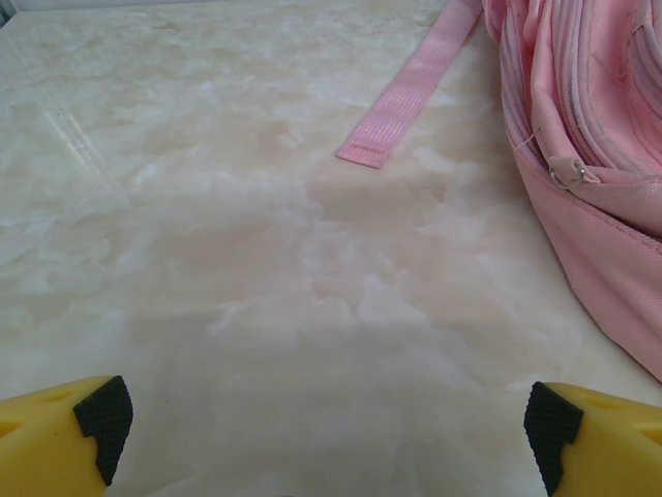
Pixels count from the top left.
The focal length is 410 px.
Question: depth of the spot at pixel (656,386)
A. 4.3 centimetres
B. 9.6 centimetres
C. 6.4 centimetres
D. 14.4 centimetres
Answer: D

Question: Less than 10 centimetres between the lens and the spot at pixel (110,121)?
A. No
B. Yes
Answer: A

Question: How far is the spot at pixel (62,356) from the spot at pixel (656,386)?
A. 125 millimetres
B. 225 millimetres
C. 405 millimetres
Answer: B

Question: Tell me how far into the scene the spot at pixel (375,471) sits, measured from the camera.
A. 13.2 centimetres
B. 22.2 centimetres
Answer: A

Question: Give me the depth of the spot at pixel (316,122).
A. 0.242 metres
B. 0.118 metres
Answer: A

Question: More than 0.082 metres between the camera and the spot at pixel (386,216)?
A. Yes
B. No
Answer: A

